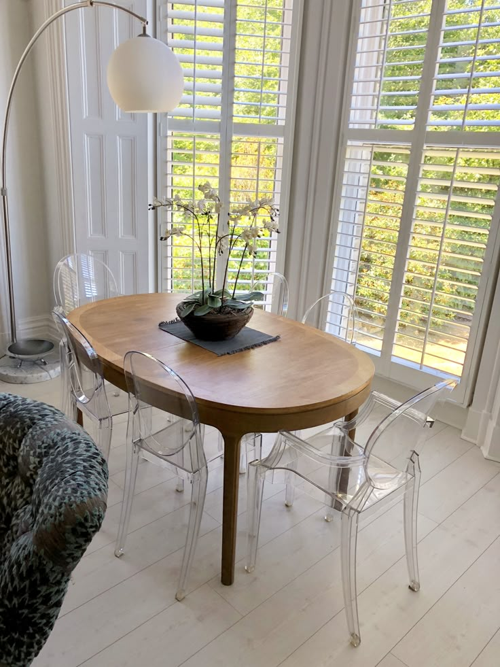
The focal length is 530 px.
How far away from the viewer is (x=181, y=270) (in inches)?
145

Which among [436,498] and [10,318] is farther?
[10,318]

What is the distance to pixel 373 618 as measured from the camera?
1.75 metres

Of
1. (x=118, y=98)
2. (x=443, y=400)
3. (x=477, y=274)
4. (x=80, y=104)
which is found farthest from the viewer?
(x=80, y=104)

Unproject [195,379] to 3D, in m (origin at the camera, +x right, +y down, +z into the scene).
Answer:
(-0.19, 0.16, 1.82)

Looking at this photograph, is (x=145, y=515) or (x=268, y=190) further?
(x=268, y=190)

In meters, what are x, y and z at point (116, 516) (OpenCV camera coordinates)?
(-0.55, 0.75, 2.17)

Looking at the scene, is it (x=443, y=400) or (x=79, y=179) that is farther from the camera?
(x=79, y=179)

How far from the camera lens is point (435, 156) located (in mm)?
2814

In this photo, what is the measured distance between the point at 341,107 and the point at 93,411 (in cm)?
235

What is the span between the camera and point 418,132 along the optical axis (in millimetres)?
2863

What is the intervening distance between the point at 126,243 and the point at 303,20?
1.78 metres

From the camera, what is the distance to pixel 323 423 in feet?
5.78

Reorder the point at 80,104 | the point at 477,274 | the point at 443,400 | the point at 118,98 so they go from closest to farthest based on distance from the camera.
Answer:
the point at 443,400 < the point at 118,98 < the point at 477,274 < the point at 80,104

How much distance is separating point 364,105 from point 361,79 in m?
0.15

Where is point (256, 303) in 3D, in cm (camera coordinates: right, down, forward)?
(4, -20, 354)

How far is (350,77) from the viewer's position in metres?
3.14

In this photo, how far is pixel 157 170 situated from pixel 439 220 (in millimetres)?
1880

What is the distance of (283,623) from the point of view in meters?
1.71

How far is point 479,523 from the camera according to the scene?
2.25 m

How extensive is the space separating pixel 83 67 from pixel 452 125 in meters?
2.22

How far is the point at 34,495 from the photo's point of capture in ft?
3.61

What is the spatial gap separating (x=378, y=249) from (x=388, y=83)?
0.92 metres
